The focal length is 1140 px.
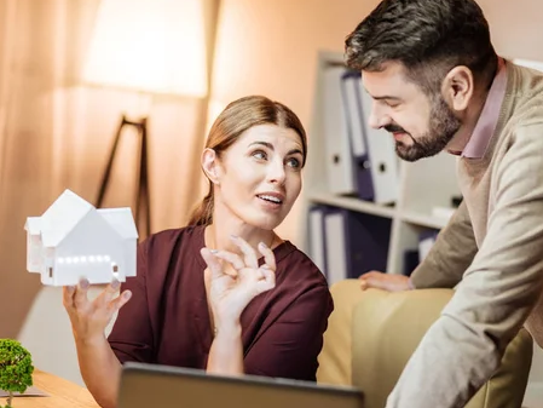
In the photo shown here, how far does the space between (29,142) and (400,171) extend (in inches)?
56.4

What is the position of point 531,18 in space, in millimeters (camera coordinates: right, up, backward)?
(737, 524, -3226)

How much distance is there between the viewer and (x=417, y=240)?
3228mm

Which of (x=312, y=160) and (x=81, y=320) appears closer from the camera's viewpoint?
(x=81, y=320)

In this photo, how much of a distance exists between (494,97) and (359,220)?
68.4 inches

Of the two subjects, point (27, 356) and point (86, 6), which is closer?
point (27, 356)

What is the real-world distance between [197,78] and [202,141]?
0.25 meters

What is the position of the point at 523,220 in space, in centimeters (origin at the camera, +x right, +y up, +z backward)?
(35, -2, -160)

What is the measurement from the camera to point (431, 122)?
1793mm

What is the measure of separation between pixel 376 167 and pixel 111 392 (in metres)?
1.54

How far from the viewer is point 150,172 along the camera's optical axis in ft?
14.2

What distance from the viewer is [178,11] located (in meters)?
4.24

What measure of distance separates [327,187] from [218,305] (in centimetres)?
165

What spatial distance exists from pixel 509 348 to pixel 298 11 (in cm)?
229

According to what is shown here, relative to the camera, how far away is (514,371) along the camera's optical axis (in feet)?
6.88

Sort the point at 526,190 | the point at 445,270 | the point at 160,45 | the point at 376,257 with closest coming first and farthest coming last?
the point at 526,190 → the point at 445,270 → the point at 376,257 → the point at 160,45

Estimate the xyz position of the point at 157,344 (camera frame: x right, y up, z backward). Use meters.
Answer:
(-0.22, -0.27, -2.23)

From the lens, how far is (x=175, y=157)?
4.39m

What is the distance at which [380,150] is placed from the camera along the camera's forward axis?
336 cm

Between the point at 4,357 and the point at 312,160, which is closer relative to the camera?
the point at 4,357

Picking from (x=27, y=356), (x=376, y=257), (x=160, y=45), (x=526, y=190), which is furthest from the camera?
(x=160, y=45)

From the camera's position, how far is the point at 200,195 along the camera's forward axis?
445 cm

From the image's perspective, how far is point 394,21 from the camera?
1.78 meters
